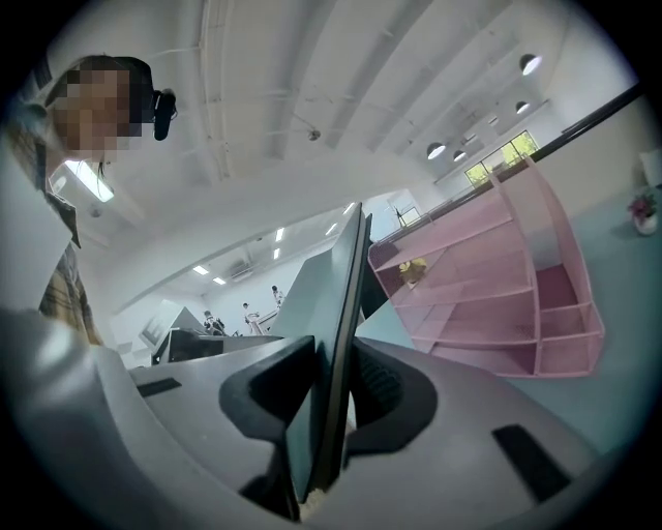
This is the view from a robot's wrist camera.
Prompt: Find the notebook and give the pixel. If it isn't there, say absent.
Response: <334, 362>

Prompt: Measure how far the point at <349, 182> and the point at <340, 152> are from each other. A rough figure will do.
Response: 0.8 m

